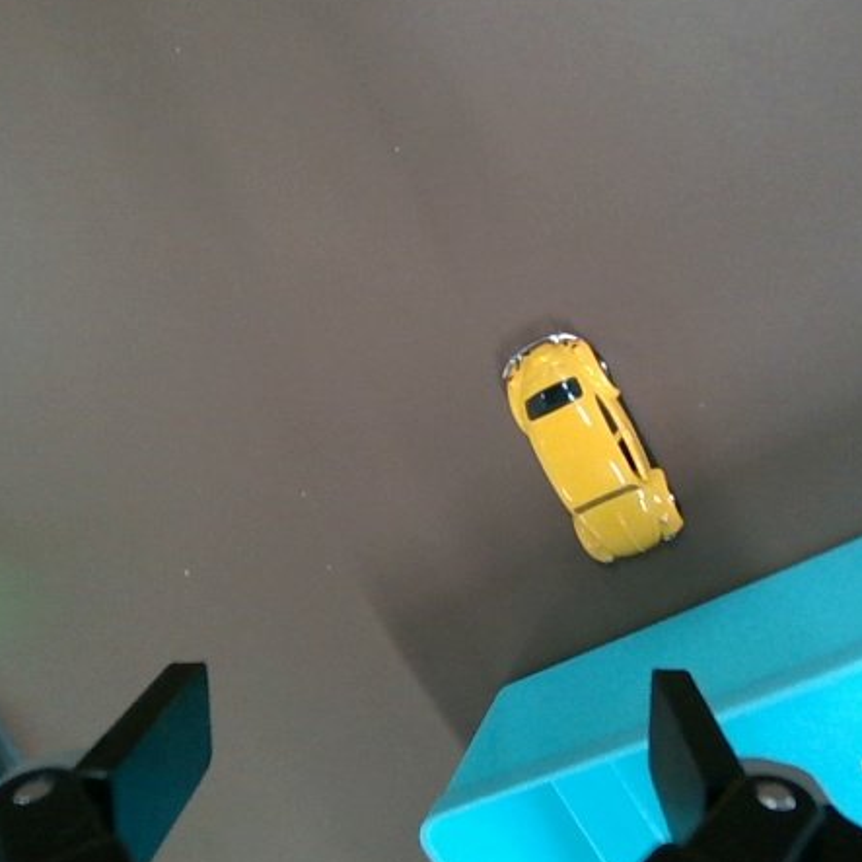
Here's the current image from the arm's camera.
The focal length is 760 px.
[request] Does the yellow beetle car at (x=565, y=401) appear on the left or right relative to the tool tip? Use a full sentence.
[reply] From the hand's current position, the yellow beetle car at (x=565, y=401) is to the right.
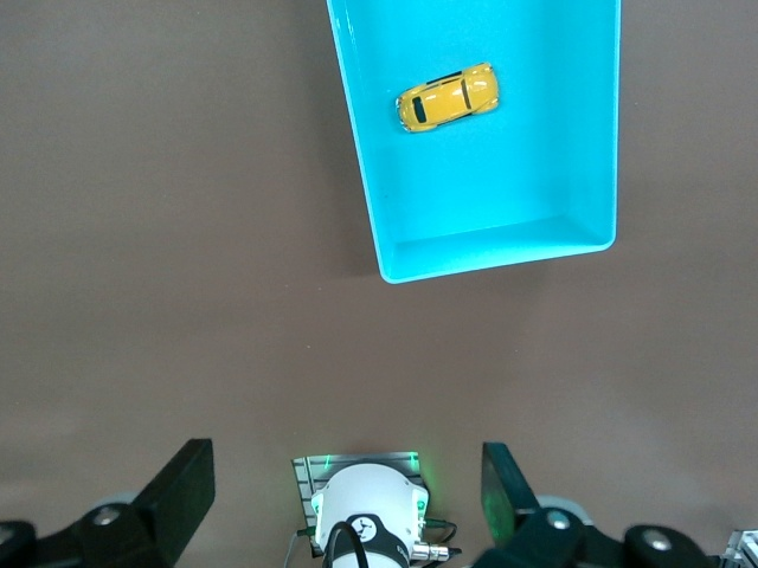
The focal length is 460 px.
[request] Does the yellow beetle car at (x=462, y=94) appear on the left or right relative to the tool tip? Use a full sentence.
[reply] From the hand's current position, the yellow beetle car at (x=462, y=94) is to the right.
